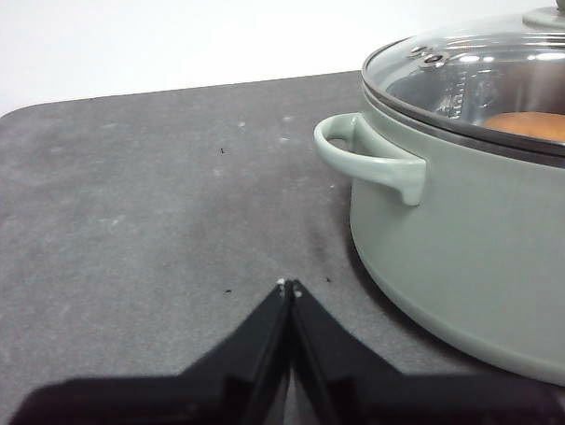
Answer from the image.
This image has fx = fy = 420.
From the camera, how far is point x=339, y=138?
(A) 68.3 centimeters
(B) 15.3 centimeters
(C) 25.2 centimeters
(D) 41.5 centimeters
(C)

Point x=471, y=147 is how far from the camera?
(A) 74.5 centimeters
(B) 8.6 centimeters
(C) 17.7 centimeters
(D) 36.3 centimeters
(C)

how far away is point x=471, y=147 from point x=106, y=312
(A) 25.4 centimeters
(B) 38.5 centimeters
(A)

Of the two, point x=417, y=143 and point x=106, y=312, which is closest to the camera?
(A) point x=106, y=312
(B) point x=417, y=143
(B)

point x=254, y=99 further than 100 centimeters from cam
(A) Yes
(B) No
(B)

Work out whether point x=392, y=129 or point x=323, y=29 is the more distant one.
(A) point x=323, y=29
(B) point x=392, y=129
(A)

